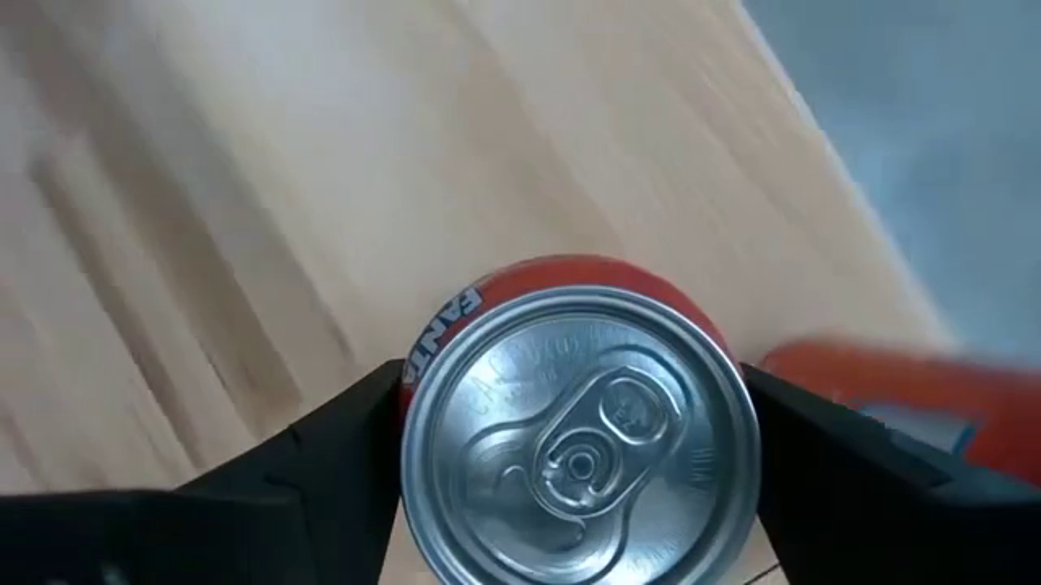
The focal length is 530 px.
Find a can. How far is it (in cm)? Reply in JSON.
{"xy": [579, 444], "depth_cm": 7.4}
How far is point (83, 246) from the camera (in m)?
0.35
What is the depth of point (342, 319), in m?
0.35
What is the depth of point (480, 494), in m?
0.07
